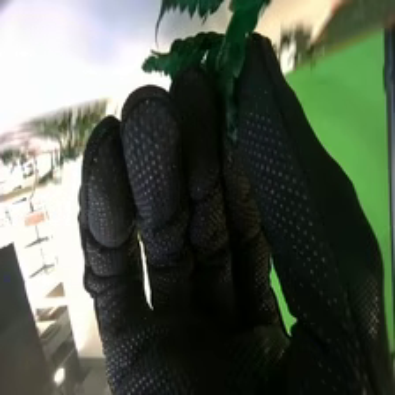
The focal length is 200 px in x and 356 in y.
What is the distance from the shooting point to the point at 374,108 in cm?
44.3

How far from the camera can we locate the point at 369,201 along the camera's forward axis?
0.475 m

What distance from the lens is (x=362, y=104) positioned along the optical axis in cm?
45.0

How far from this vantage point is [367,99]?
1.459ft

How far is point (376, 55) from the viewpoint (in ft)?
1.392

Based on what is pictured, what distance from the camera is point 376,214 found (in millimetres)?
472
